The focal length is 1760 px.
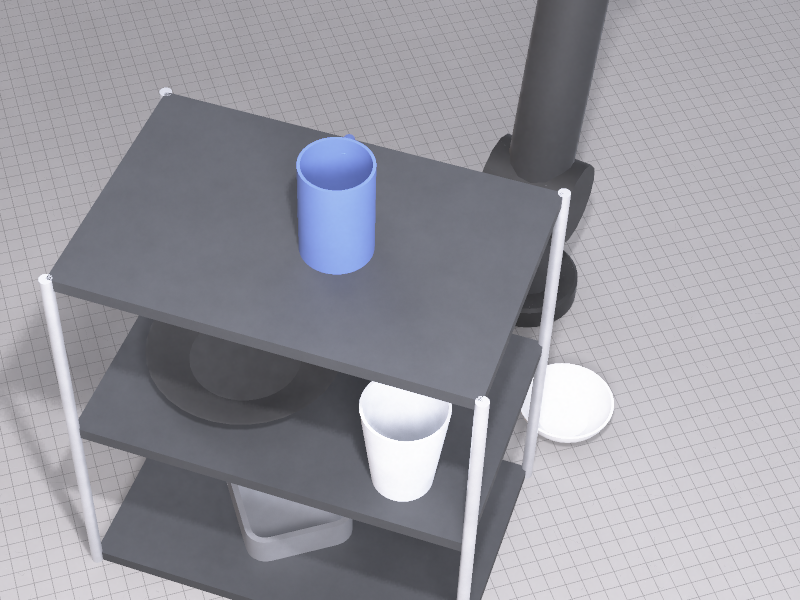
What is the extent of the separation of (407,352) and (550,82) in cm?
52.4

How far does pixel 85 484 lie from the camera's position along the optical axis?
1.845m

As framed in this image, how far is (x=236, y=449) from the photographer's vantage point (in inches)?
69.62

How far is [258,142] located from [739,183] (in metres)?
0.878

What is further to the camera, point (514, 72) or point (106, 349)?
point (514, 72)

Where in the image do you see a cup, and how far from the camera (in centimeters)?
(402, 421), 173.9 centimeters

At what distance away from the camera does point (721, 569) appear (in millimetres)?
1972

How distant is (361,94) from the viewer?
247.9 centimetres

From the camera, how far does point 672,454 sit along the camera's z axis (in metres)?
2.076

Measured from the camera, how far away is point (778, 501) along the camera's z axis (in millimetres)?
2035

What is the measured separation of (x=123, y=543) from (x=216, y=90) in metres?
0.771

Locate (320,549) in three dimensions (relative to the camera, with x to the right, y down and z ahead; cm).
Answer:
(-8.9, 27.8, 195.8)

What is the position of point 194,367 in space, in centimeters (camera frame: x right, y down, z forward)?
(-21.4, 7.0, 183.2)

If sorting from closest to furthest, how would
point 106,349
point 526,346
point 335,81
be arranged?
point 526,346 → point 106,349 → point 335,81

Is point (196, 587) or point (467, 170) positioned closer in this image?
point (467, 170)

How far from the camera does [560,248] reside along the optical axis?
5.752ft

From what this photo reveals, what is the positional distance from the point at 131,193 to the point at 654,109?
1.013 m

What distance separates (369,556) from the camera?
195.4 centimetres
